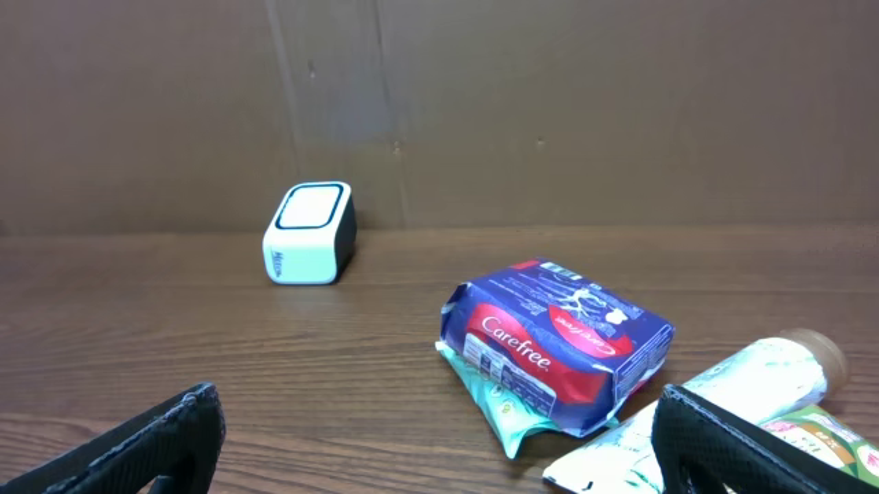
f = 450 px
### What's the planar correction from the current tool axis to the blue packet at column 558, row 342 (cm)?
To line the gripper up with the blue packet at column 558, row 342 in its own frame, it should move 7.4 cm to the right and 9.5 cm down.

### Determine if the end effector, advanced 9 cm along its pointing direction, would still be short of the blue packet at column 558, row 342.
yes

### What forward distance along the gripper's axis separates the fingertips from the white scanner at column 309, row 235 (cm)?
The white scanner at column 309, row 235 is 39.9 cm ahead.

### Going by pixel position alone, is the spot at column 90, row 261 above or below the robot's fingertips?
In the camera image, the spot at column 90, row 261 is above the robot's fingertips.

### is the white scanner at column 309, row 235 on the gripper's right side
no

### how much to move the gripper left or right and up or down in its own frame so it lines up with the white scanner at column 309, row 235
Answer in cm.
Move 14.8 cm to the left and 13.2 cm down.

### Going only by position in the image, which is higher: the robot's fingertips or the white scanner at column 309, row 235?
In the image, the white scanner at column 309, row 235 appears higher than the robot's fingertips.

